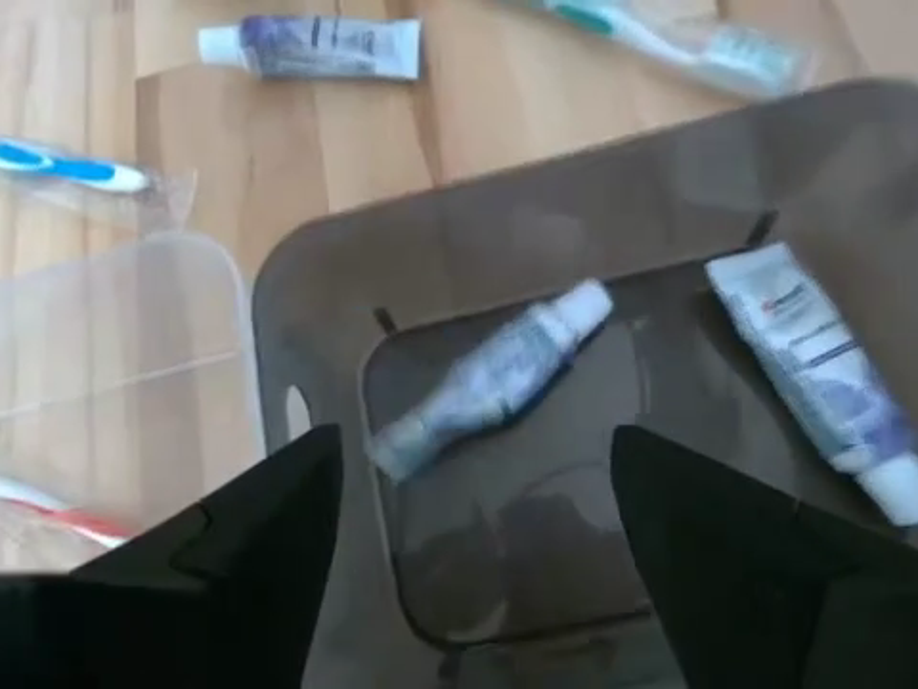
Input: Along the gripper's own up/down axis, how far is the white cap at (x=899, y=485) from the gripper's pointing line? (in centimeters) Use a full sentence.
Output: Aligning the fingers with the white cap at (x=899, y=485), as seen in the wrist camera, takes a vertical move of 4.3 cm down.
